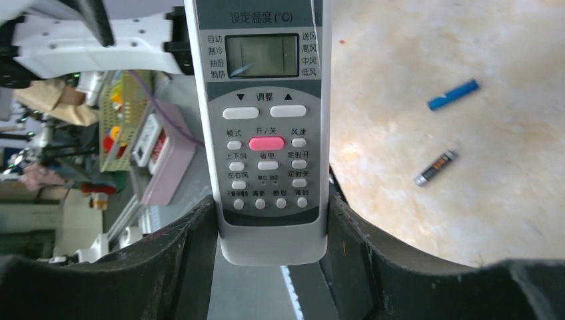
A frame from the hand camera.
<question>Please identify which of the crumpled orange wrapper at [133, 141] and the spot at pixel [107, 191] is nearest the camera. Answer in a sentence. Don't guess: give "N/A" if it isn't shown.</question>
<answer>N/A</answer>
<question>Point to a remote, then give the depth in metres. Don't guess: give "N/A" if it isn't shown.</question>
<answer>[266, 127], 0.117 metres</answer>
